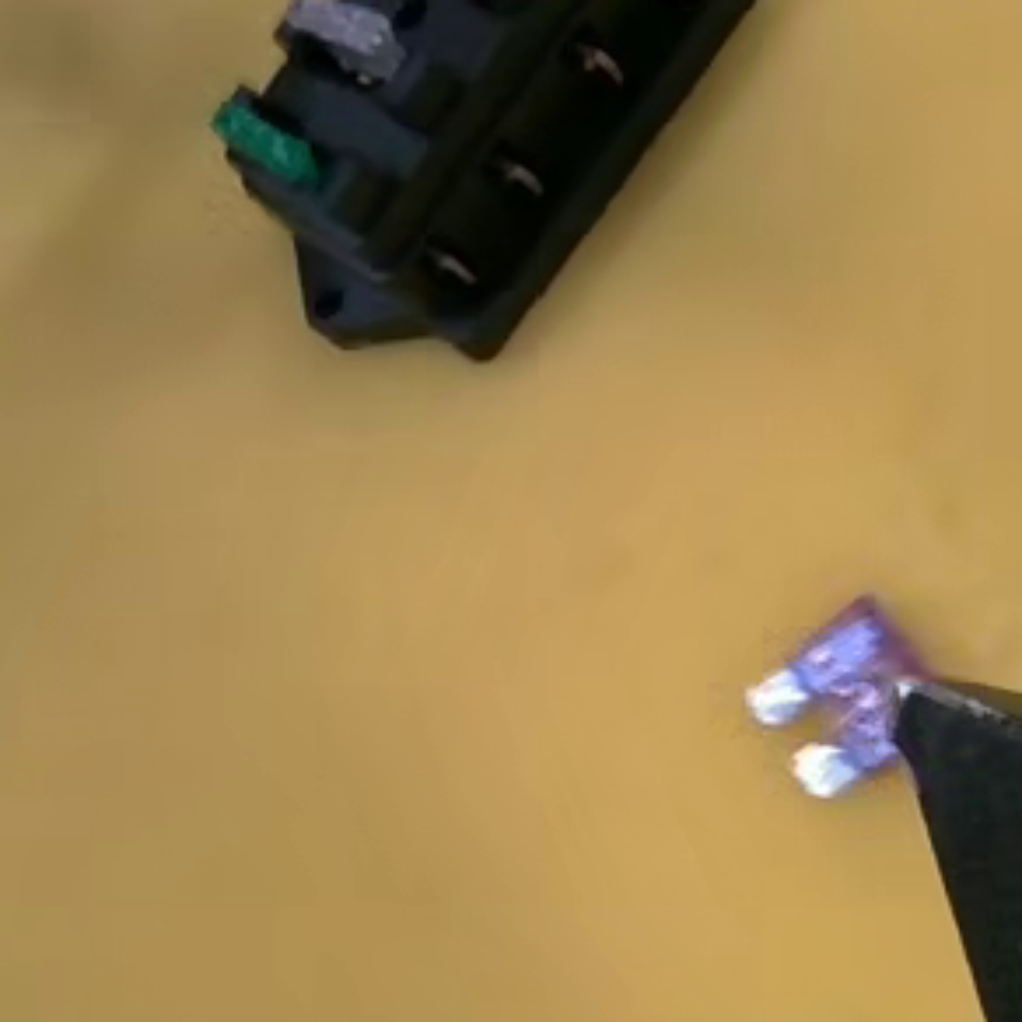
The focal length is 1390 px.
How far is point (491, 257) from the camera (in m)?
0.19
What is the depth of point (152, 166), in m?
0.24
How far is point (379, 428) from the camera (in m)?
0.20
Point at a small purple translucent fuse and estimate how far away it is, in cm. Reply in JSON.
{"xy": [848, 670], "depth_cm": 15.7}
